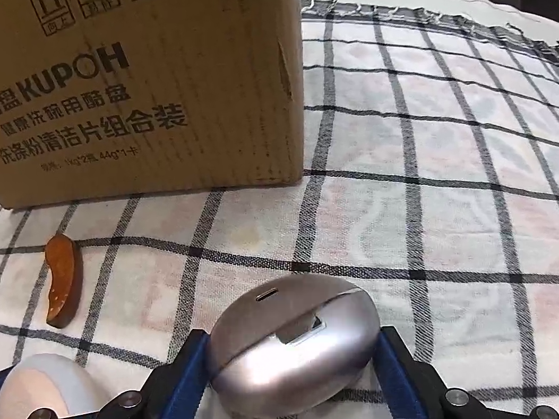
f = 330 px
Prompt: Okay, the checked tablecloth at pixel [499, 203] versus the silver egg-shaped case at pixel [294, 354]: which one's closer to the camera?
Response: the silver egg-shaped case

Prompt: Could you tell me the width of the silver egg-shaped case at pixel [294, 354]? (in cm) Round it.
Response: 6 centimetres

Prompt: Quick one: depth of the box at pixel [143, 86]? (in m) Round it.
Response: 0.11 metres

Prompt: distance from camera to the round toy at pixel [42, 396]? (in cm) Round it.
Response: 9 centimetres

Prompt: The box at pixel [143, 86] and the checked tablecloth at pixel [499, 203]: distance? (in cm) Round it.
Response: 18 centimetres

